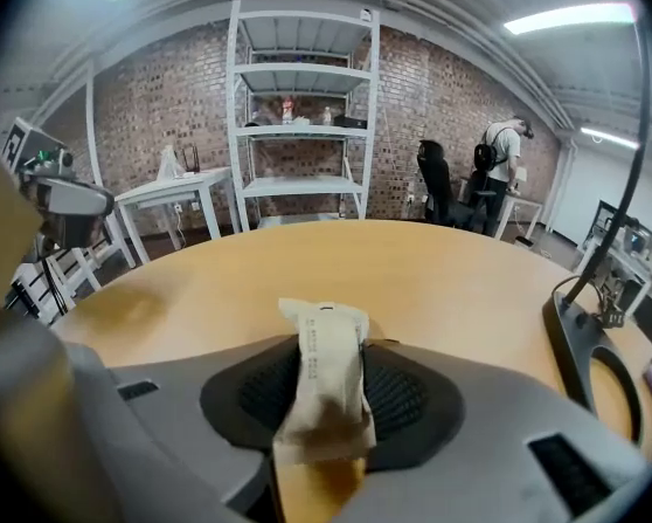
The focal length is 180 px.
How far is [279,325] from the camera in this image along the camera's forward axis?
0.136m

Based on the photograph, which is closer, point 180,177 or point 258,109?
point 180,177

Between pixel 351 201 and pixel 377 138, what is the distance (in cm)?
74.0

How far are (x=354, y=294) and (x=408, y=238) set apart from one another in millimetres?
164

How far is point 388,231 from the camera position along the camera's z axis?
29.3cm

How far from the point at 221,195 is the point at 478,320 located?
210.5cm

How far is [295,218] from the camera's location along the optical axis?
176.3cm

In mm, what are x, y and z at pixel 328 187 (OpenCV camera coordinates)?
(19, -532, 1210)

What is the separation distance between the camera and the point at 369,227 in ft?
0.994

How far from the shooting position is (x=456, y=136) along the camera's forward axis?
1561 millimetres

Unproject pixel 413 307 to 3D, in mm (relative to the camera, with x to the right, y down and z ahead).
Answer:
(80, 43, 150)

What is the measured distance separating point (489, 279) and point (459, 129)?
8.412 ft

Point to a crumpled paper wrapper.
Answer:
(325, 365)

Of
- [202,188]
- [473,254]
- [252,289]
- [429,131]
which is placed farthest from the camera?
[429,131]

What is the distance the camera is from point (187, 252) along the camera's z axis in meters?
0.223

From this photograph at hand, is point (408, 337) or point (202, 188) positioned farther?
point (202, 188)

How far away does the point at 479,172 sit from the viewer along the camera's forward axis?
49.74 inches

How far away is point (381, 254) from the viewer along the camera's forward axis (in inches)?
8.95
